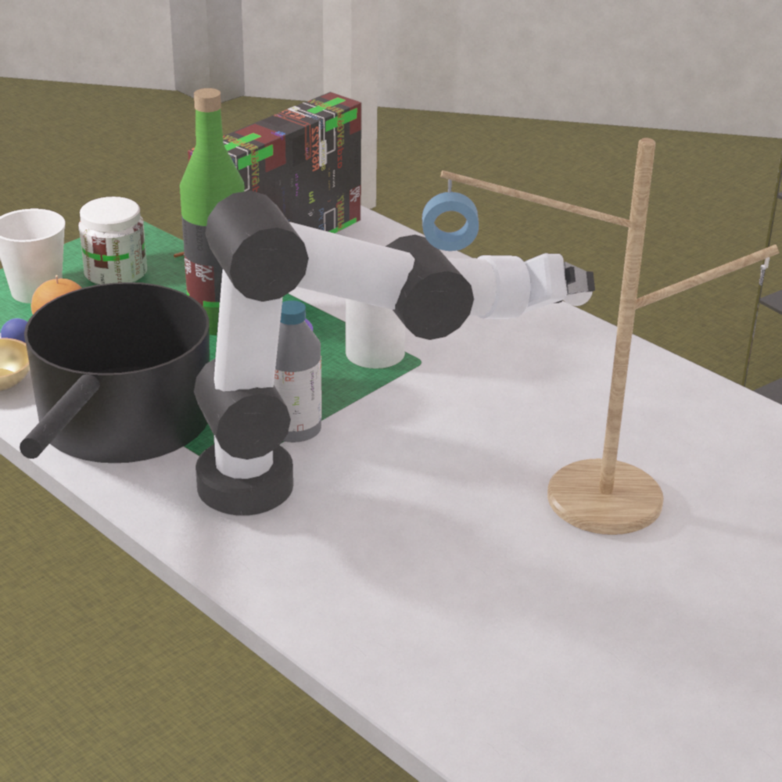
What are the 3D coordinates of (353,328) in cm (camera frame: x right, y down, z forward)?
(-4.5, -7.5, 177.2)

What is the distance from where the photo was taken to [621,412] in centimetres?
150.9

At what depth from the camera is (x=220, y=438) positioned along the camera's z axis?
1.484 meters

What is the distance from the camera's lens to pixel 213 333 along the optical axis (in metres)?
1.844

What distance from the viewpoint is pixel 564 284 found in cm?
152.8

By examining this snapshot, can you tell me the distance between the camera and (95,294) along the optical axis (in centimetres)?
171.4

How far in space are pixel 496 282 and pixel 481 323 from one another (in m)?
0.359

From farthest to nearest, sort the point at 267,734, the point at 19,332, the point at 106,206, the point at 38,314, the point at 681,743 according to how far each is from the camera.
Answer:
the point at 267,734, the point at 106,206, the point at 19,332, the point at 38,314, the point at 681,743

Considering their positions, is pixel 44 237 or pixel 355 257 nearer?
pixel 355 257

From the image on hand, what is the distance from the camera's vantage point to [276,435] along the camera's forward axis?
59.36 inches

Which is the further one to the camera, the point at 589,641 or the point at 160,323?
the point at 160,323

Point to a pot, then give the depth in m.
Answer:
(116, 345), 1.756 m

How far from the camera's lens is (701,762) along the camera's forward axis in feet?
4.162

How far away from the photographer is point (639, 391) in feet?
5.763

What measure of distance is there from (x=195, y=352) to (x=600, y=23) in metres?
3.249

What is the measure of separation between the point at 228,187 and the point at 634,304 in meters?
0.548

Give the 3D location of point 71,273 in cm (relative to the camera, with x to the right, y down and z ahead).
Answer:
(-42.2, -15.5, 197.4)

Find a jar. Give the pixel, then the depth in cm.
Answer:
[112, 241], 190.2 cm

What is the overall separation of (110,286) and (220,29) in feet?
10.310
